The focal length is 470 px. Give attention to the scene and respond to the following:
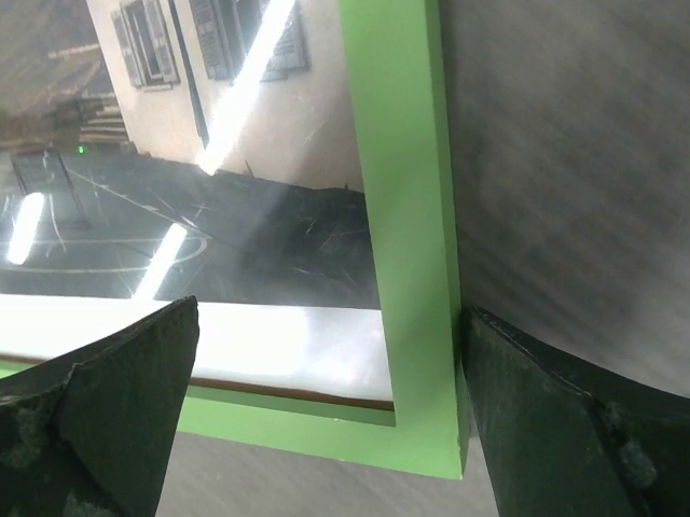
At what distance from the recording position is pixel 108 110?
0.166m

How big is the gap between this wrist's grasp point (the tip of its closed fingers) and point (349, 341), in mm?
26

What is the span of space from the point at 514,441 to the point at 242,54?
129 mm

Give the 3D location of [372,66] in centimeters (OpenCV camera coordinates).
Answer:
(0.7, -5.0, 12.2)

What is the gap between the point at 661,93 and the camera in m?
0.112

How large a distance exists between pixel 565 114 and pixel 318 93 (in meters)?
0.068

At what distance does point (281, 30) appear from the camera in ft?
0.437

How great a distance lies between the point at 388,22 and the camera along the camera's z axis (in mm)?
116

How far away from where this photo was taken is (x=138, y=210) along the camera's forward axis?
0.183m

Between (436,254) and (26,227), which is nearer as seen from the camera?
(436,254)

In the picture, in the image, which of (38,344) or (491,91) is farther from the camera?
(38,344)

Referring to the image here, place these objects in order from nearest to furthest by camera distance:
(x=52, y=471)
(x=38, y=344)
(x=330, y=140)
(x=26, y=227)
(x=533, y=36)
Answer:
(x=52, y=471), (x=533, y=36), (x=330, y=140), (x=26, y=227), (x=38, y=344)

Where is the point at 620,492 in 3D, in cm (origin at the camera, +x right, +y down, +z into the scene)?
(3.9, 3.3, 6.6)

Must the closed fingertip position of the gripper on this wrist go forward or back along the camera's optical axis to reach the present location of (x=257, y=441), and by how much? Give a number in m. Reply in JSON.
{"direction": "forward", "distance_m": 0.046}

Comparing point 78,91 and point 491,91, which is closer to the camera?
point 491,91

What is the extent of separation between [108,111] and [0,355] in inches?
7.10

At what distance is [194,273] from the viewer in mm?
185

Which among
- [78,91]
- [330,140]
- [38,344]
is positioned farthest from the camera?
[38,344]

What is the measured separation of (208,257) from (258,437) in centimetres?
7.9

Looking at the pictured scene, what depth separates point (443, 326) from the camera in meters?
0.140

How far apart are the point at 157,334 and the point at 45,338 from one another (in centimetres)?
16.2

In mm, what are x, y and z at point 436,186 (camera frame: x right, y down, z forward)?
(25, -19, 127)

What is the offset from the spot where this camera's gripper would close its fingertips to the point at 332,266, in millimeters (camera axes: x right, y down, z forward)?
(2, -15, 12)

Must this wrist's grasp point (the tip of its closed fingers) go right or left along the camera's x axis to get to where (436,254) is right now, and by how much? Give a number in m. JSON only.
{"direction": "right", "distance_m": 0.033}

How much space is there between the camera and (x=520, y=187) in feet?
0.432

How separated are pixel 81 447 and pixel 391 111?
10.3 cm

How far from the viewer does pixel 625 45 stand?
0.111 meters
